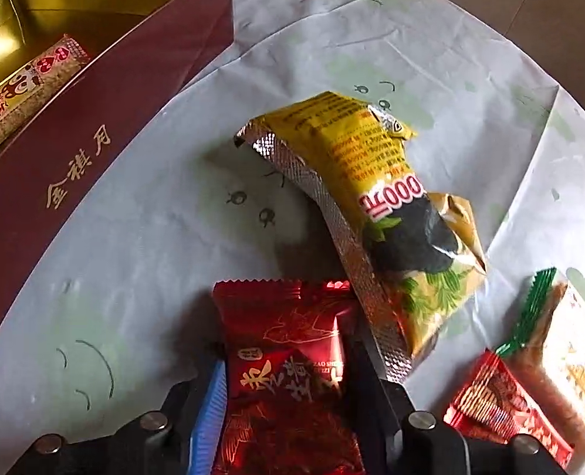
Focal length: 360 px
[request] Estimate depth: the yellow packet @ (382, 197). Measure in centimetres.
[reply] 12.3 cm
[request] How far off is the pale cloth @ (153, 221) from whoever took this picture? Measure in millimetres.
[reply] 139 mm
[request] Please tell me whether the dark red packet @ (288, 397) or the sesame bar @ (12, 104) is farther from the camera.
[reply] the sesame bar
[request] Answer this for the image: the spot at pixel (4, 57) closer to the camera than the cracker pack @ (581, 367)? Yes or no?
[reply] no
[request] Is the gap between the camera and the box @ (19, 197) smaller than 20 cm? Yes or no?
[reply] yes
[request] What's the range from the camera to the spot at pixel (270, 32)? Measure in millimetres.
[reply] 201 mm
